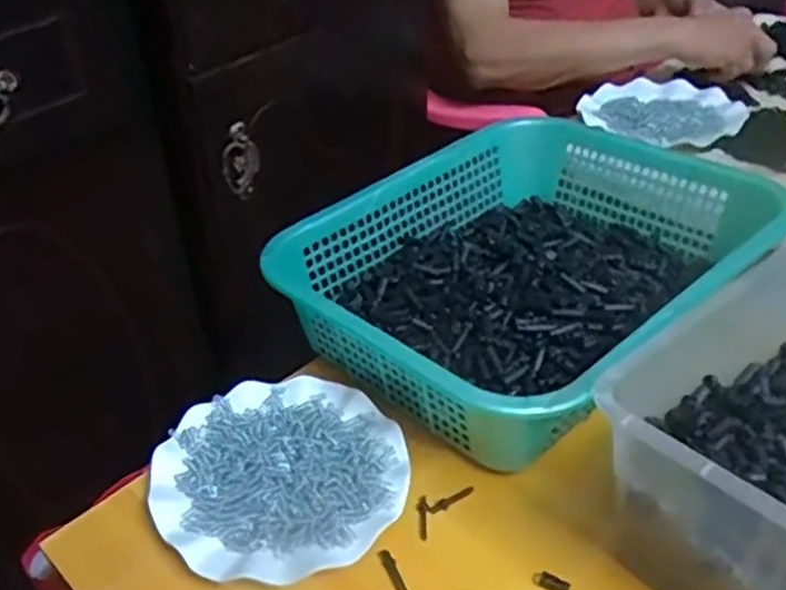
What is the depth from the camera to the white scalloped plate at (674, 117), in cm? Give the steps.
Edge pixels: (576, 109), (749, 115)
Real span across the view ≈ 21.6 cm
Span in the image = sqrt((749 - 576)^2 + (115 - 109)^2) = 173 px
Focal length ≈ 760 px
Distance from the camera = focal length * real span / span in the image = 760 * 21.6 / 173 = 94.9 cm
